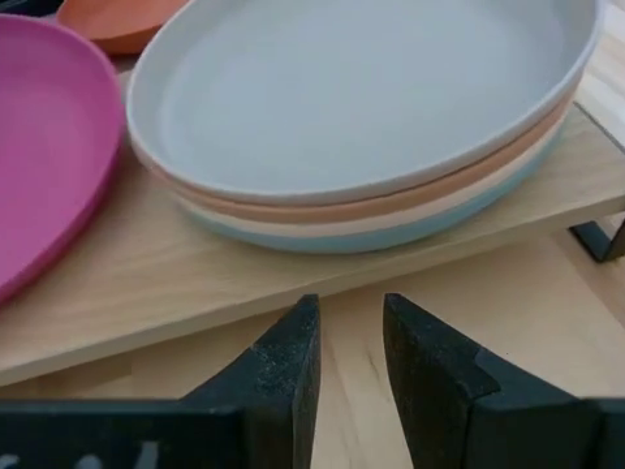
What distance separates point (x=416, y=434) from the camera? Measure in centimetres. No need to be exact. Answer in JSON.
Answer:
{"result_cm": 8}
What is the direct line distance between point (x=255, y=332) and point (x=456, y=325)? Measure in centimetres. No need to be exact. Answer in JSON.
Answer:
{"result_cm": 9}
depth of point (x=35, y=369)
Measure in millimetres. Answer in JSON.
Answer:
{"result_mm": 161}
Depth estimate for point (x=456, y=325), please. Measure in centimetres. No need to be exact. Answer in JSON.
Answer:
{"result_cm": 17}
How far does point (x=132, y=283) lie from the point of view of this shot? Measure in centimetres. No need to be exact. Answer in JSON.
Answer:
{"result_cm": 17}
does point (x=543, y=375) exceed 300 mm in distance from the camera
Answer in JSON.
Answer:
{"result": false}
